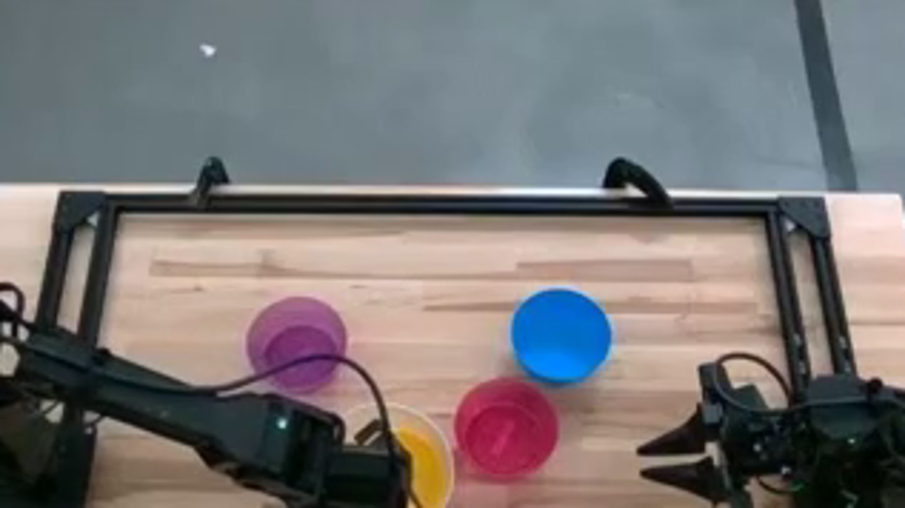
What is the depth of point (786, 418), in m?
0.888
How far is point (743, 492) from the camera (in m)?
0.847
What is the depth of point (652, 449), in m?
0.932
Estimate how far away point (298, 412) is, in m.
0.762
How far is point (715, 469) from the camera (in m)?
0.886
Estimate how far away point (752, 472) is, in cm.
88.9
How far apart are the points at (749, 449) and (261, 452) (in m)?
0.440
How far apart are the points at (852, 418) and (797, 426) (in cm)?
8.4
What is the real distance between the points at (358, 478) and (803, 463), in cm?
43.4
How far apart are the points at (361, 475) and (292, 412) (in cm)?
7.9
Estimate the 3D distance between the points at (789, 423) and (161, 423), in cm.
58.5
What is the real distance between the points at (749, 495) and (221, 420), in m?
0.488
